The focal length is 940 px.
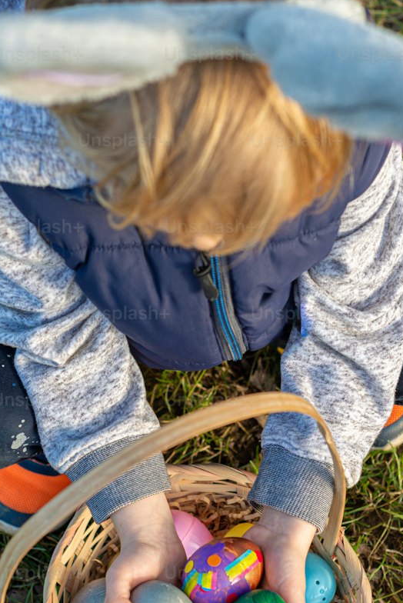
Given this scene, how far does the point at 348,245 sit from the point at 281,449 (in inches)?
20.4

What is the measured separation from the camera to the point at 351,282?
2.13 m

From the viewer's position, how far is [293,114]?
4.39 feet

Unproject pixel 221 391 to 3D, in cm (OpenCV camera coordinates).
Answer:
(6, 27, 282)

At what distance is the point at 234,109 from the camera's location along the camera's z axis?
1304 millimetres

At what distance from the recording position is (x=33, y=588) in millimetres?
2650

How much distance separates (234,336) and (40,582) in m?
1.04

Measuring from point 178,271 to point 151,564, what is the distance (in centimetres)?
72

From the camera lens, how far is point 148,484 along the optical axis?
219cm

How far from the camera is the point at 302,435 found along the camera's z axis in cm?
220

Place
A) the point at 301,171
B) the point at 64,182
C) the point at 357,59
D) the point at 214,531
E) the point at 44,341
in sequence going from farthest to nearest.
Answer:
the point at 214,531 → the point at 44,341 → the point at 64,182 → the point at 301,171 → the point at 357,59

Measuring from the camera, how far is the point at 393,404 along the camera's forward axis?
2386mm

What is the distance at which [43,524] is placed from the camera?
1575 millimetres

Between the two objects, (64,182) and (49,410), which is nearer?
(64,182)

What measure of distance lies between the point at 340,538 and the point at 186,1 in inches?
57.6

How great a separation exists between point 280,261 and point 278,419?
51 cm

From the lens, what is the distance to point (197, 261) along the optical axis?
1894mm

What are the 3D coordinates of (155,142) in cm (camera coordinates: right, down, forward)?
(-6, -22, 134)

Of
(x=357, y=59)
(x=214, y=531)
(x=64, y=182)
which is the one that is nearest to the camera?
(x=357, y=59)

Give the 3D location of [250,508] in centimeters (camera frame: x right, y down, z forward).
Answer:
(13, 56, 251)

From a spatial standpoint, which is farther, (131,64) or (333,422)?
(333,422)

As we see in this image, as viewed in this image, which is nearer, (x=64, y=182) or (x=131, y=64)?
(x=131, y=64)

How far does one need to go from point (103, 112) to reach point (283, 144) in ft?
0.87
